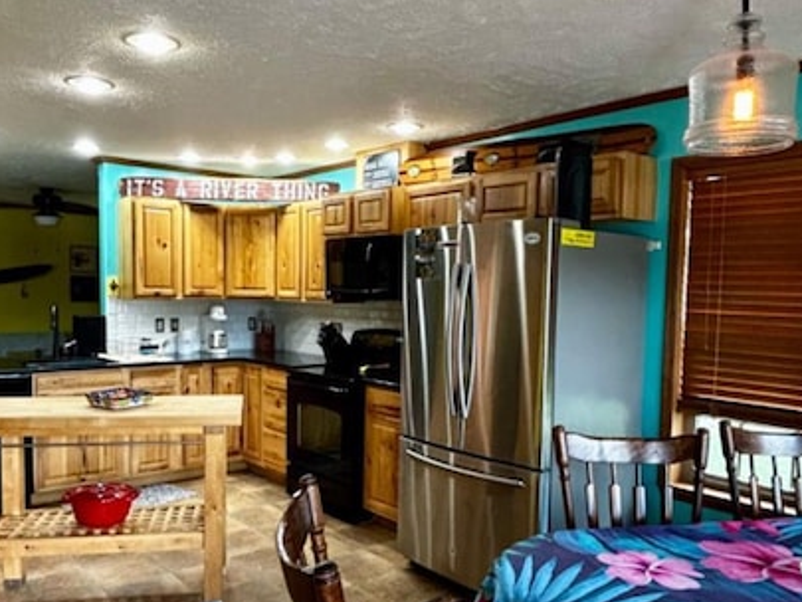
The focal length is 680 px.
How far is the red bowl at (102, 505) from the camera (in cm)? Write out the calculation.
Endpoints: (66, 497), (138, 497)
True span ≈ 31.9 cm
Span in pixels = 138 - 66 = 72 px
Depth = focal length · true span / span in pixels = 680 · 31.9 / 72 = 301.3 cm
